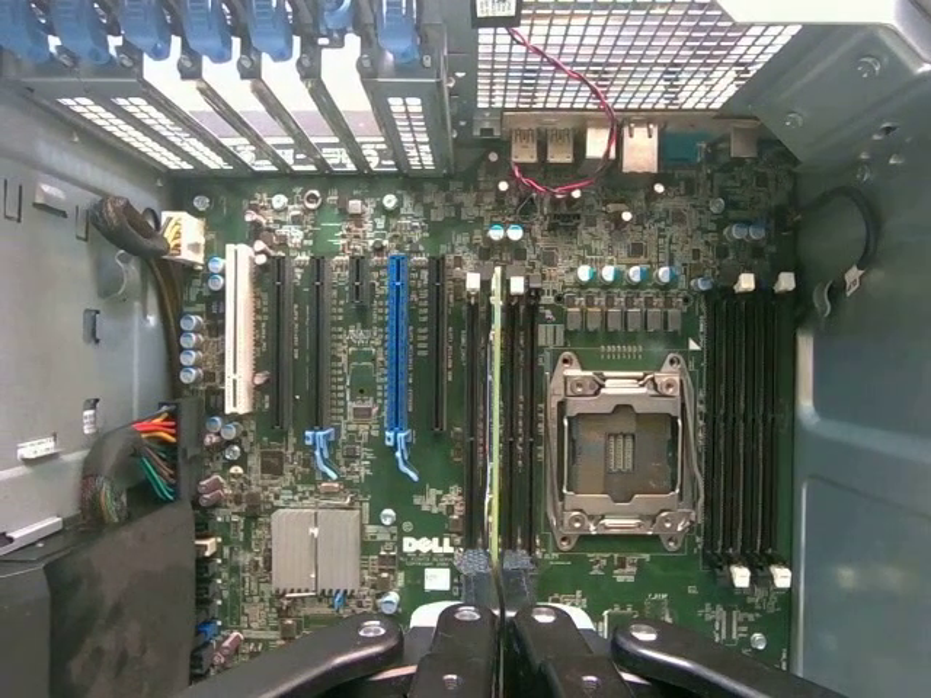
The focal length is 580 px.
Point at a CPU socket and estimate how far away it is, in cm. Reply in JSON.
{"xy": [621, 476], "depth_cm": 29.6}
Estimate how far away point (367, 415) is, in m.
0.300
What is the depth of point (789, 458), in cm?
29.6
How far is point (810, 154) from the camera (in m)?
0.244
